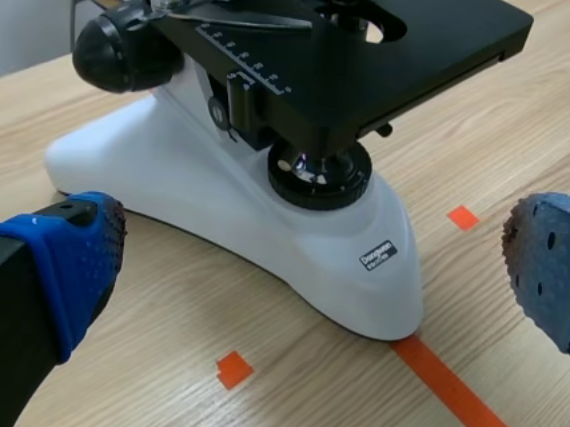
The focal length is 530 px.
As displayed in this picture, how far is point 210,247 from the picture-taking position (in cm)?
38.5

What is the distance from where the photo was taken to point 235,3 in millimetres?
248

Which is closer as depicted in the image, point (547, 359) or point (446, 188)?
point (547, 359)

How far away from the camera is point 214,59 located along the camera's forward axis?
22.9cm

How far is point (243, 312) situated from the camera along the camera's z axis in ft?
1.149

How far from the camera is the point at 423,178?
0.442 metres

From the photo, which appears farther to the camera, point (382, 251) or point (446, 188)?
point (446, 188)

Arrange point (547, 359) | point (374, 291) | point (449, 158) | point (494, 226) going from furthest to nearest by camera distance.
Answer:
point (449, 158), point (494, 226), point (547, 359), point (374, 291)

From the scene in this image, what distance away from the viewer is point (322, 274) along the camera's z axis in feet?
1.019

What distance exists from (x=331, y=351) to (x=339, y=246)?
0.072m

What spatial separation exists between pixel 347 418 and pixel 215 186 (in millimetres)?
165

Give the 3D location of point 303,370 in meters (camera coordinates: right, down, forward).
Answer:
(0.012, 0.098, 0.325)

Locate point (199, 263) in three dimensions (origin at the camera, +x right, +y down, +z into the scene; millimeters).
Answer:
(-61, 36, 376)

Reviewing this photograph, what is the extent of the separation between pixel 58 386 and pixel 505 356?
28.0 cm

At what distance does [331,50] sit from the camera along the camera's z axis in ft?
0.739

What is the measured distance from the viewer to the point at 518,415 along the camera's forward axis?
0.313 metres

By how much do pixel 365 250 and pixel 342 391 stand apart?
0.286 feet

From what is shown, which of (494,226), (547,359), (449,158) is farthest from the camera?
(449,158)

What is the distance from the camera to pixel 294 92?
0.674 feet

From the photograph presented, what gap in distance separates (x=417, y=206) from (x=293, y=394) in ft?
0.605

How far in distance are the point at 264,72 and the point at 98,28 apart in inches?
5.90

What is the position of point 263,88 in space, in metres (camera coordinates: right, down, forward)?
(-0.009, -0.050, 0.209)

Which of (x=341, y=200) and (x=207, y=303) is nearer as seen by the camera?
(x=341, y=200)
